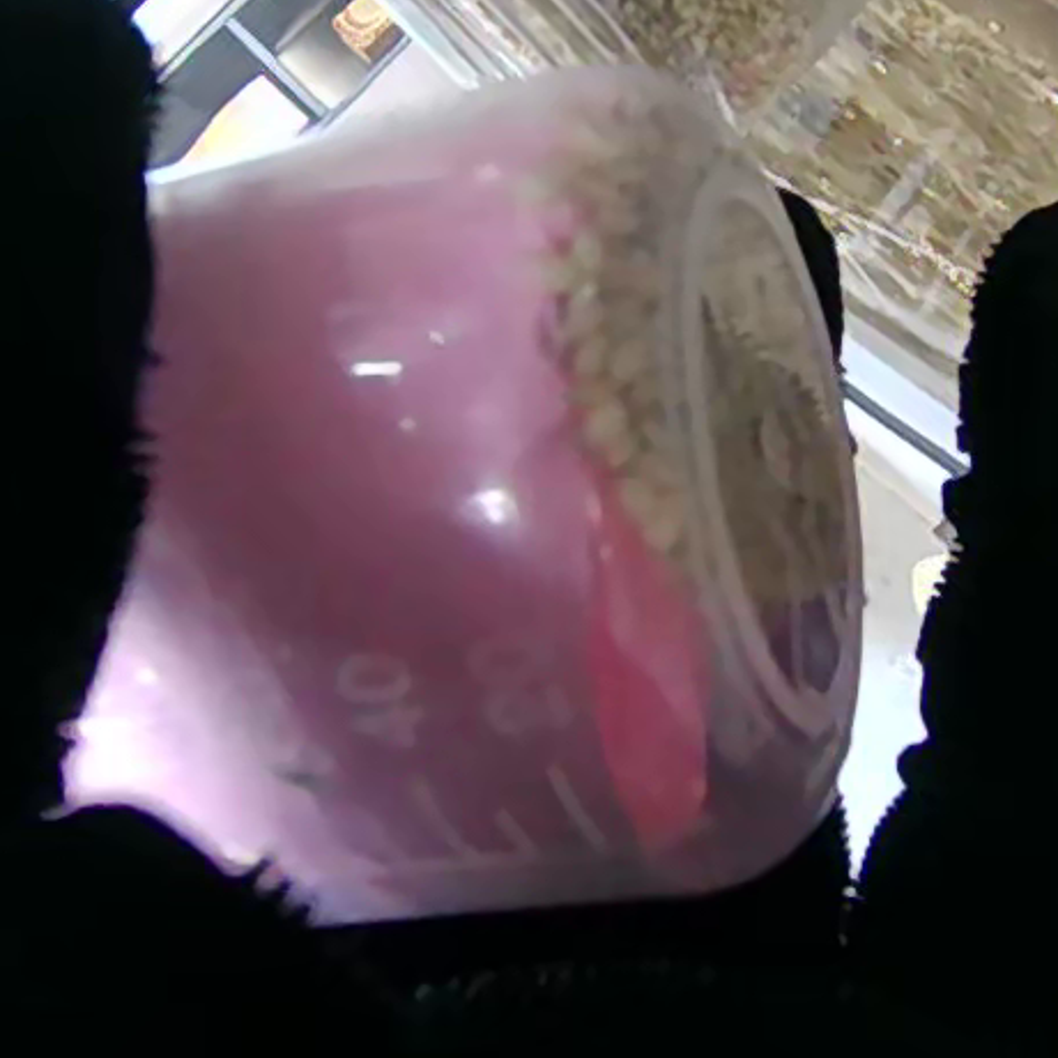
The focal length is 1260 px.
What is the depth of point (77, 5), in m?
0.070
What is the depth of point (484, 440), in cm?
8.2
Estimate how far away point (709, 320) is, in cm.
9.1
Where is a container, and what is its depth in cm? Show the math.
Location: (472, 695)
Opposite edges: (424, 108), (480, 906)
Apparent size = √((480 − 424)² + (906 − 108)²) = 800 px
Actual size ≈ 5.9 cm
Depth = focal length × actual size / apparent size = 1260 × 5.9 / 800 = 9.3 cm
